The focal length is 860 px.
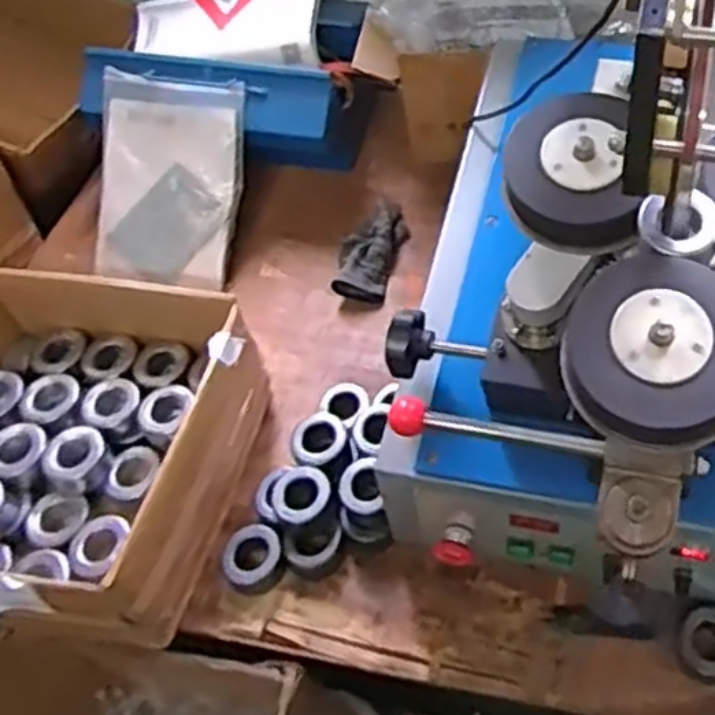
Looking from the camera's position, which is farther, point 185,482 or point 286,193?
point 286,193

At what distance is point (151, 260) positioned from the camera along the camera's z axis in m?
1.23

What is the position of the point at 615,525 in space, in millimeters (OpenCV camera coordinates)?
(198, 127, 666)

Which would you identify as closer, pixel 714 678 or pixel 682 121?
pixel 682 121

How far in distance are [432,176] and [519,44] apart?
294mm

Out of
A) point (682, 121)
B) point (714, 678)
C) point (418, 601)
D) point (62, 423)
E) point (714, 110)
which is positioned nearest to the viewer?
point (682, 121)

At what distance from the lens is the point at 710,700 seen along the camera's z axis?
841 mm

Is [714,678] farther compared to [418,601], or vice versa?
[418,601]

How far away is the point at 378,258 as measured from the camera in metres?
1.17

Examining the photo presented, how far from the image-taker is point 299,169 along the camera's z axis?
48.52 inches

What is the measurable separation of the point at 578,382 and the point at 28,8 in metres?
1.23

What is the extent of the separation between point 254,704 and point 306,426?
373mm

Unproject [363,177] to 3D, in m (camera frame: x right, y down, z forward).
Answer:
(0.009, -0.264, 1.259)

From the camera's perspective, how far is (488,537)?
88.7cm

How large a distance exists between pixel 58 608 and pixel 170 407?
253 mm

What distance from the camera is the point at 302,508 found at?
3.172 feet

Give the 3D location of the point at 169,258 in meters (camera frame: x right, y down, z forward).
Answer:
(-0.243, -0.139, 1.219)

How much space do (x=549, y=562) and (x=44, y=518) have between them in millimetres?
534

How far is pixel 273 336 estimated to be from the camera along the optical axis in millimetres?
1174

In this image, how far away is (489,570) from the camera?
944mm

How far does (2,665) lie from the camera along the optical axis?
100.4 centimetres

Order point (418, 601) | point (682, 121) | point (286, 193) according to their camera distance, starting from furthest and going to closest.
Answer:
point (286, 193), point (418, 601), point (682, 121)

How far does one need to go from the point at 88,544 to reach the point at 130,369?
0.19 m
